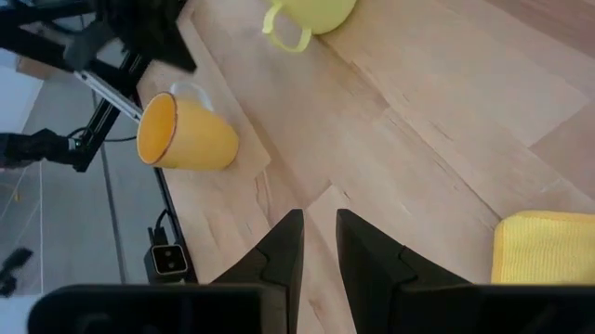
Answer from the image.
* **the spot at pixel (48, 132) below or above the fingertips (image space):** above
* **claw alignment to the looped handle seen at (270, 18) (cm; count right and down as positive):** -3.5, -9.1
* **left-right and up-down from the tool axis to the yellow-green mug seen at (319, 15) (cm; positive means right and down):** +1.4, -9.5
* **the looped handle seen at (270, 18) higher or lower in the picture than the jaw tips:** higher
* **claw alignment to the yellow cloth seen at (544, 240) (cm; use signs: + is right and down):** +15.3, +5.7
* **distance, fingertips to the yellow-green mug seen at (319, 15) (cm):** 26.7
